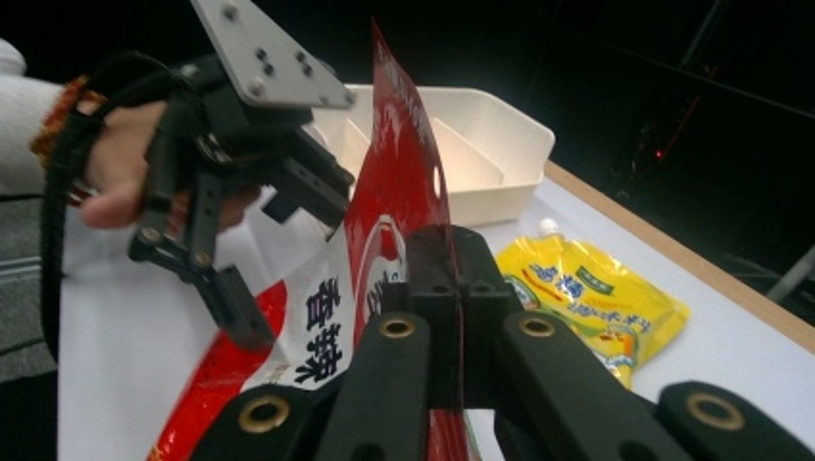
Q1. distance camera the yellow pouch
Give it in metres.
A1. approx. 0.301 meters

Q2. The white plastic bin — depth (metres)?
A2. approx. 0.472 meters

